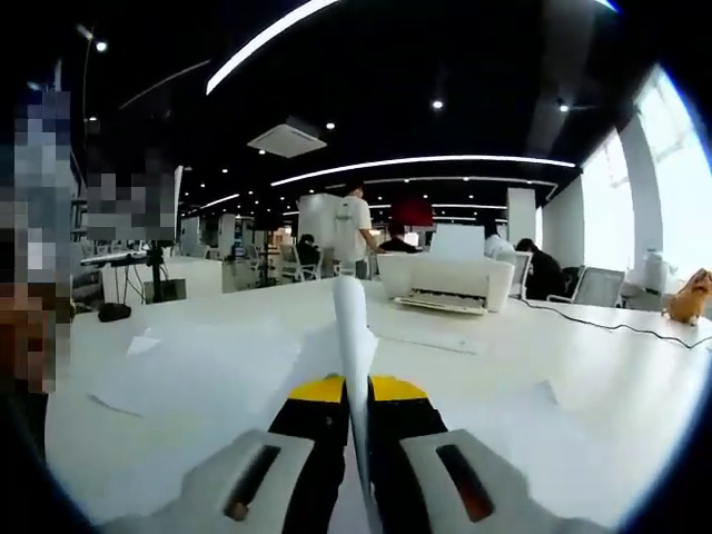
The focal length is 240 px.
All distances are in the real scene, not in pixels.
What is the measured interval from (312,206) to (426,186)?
116.03 inches

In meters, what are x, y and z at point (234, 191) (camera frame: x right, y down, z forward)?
(-3.065, -1.970, 5.054)

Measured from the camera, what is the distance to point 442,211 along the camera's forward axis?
212.50 inches

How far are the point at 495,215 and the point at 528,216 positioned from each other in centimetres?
103.7

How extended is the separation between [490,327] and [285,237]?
5.47m

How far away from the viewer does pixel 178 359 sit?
249 mm

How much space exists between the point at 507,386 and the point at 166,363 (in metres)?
0.46

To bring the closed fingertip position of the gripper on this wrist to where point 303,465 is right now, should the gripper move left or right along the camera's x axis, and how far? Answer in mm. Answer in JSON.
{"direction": "left", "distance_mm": 25}

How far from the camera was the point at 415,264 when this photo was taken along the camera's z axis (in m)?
0.69

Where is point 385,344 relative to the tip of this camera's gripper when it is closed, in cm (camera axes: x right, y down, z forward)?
(3.8, 7.2, 26.2)

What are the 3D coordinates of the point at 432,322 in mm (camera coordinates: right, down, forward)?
(174, 119, 512)

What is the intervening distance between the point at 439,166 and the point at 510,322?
4664 mm

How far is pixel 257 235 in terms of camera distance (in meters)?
5.04

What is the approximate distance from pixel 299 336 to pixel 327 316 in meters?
0.14

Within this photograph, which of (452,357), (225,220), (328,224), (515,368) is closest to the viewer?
(515,368)

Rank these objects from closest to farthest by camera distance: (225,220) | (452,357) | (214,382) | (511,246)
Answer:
(214,382) → (452,357) → (511,246) → (225,220)

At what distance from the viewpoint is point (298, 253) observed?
364.7 cm

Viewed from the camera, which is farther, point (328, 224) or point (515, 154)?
point (328, 224)

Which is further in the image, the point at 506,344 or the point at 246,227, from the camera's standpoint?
the point at 246,227

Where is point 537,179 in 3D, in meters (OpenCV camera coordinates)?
(3.920, -1.970, 3.655)

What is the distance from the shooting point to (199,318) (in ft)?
1.41

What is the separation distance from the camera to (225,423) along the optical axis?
16.0 centimetres

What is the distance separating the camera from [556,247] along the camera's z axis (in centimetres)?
382.5

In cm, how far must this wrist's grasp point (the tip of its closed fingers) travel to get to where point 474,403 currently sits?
17.3

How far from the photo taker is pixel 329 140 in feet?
11.43

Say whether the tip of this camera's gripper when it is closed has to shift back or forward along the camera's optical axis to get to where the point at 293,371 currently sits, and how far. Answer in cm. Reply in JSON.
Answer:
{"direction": "forward", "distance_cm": 15.5}

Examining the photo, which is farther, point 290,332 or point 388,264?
point 388,264
